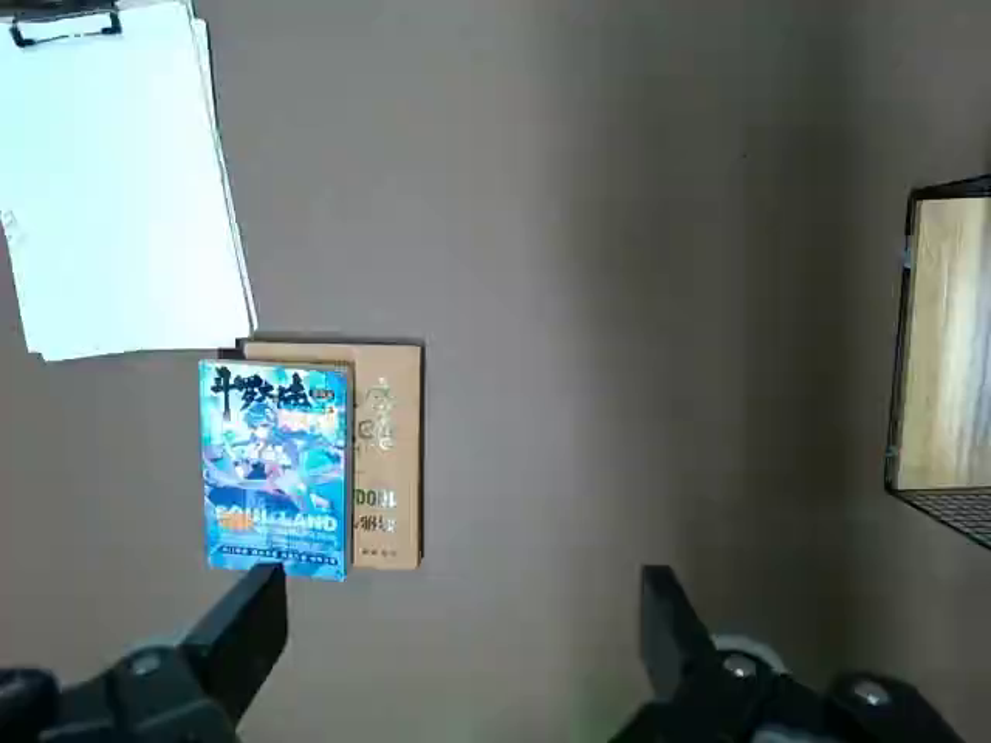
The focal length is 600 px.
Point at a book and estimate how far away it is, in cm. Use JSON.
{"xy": [276, 434], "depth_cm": 57.0}
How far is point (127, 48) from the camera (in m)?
0.537
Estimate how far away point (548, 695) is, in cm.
66.0
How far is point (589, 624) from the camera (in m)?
0.644
